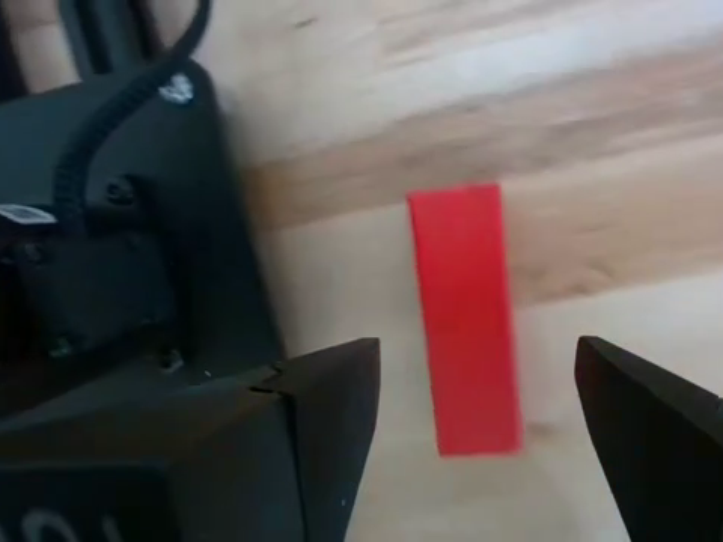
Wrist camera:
### How far away from the fingertips is the red bar near 466,315, in mm? Reply in plain English.
About 53mm straight-line.

